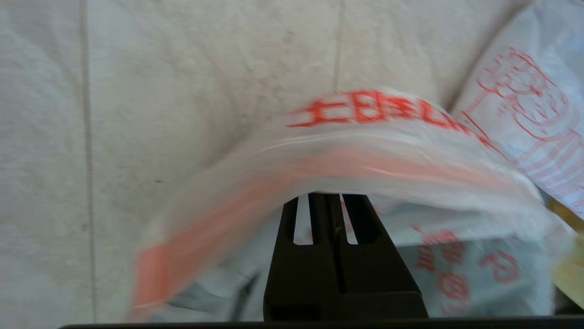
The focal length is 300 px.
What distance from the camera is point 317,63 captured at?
1.303 feet

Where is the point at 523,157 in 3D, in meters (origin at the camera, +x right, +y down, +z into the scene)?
(0.302, -0.013, 0.387)

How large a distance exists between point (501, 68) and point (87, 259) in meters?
0.593

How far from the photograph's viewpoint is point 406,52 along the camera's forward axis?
43.8cm

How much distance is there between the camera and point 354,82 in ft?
1.371

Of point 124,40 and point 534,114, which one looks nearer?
point 124,40

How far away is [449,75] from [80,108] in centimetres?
50.7

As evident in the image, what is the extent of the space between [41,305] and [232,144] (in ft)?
0.990

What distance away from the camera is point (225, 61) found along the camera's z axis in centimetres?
36.6

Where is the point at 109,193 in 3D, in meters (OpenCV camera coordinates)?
(-0.221, 0.032, 0.357)

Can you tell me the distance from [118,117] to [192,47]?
120mm

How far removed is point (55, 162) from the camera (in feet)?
1.099

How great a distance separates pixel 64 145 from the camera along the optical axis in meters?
0.334

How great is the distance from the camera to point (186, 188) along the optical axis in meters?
0.379

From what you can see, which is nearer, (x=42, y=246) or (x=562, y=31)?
(x=42, y=246)

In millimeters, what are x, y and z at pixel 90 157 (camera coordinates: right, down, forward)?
(-236, -11, 344)

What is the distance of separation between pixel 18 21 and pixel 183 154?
0.676 ft

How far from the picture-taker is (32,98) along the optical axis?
31.7 centimetres

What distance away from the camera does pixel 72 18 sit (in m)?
0.315
